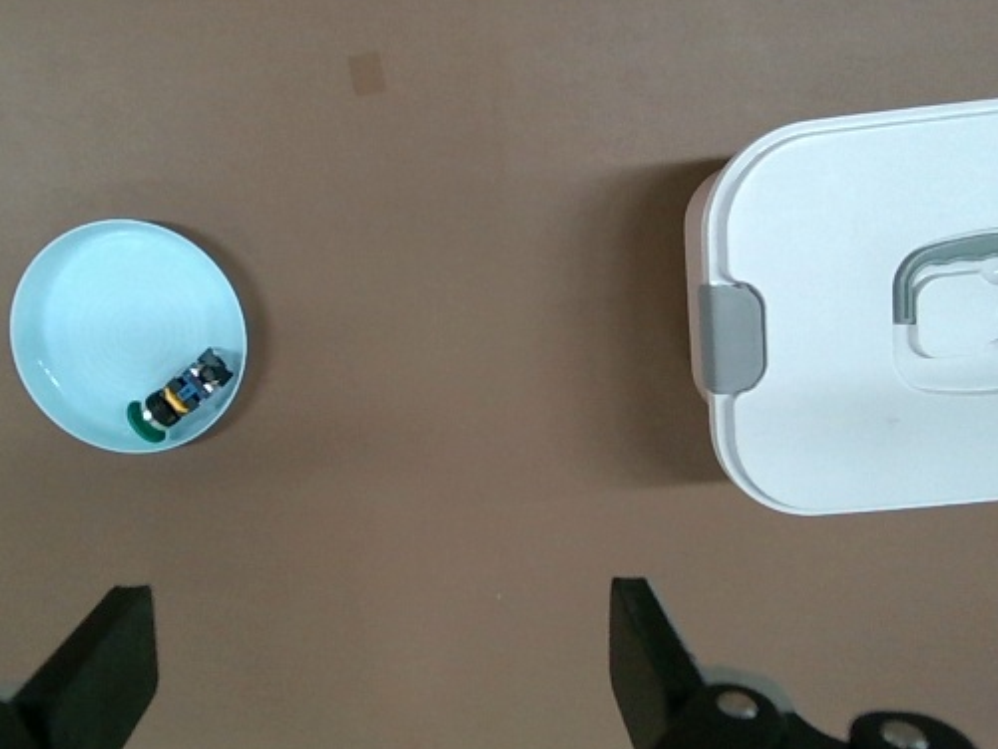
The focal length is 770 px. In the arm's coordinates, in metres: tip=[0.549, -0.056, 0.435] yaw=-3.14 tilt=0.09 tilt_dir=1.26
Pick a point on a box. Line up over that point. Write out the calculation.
Box: at (909, 319)
Going straight down, the gripper lands at: (440, 285)
Gap right in the picture ≈ 0.272 m
Gap up in the picture ≈ 0.001 m
Picture right, in the arm's axes = (cos(yaw), sin(yaw)) = (cos(-3.14), sin(-3.14)) = (-1.000, -0.002)
Picture up, in the arm's axes = (-sin(yaw), cos(yaw)) = (0.002, -1.000)
Move = gap right · picture right + gap up · picture up = 0.272 · (-1.000, -0.002) + 0.001 · (0.002, -1.000) = (-0.272, -0.002) m
Goal = tip + move = (0.549, -0.056) + (-0.272, -0.002) = (0.277, -0.058) m
Distance to move = √((-0.272)² + (-0.002)²) = 0.272 m
Lined up before the move (within 0.02 m)? 0.272 ≥ 0.02, so no
